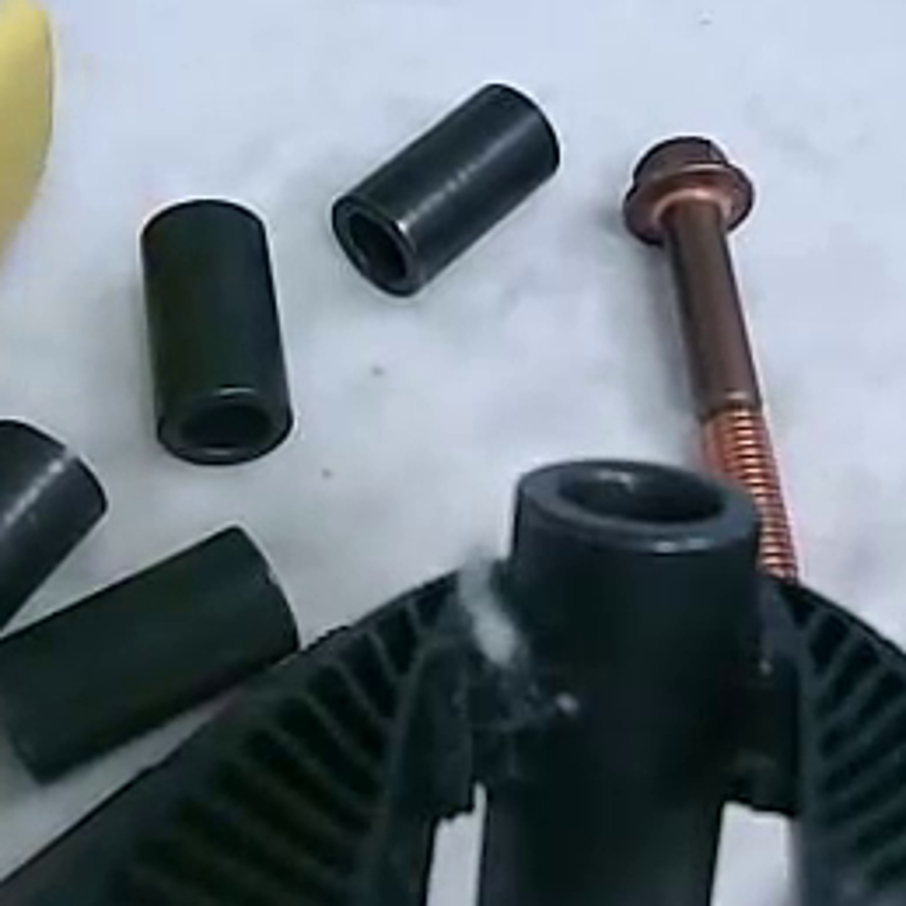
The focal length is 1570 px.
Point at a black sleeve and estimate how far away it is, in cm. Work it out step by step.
Pixel: (624, 743)
Edge pixels: (477, 716), (753, 725)
Size in the image = sqrt((753 - 477)^2 + (725 - 716)^2) = 276 px
True size ≈ 2.2 cm
Depth = focal length * true size / size in the image = 1570 * 2.2 / 276 = 12.5 cm
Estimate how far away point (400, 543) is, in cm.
21.2
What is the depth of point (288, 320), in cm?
23.0
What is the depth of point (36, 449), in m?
0.190
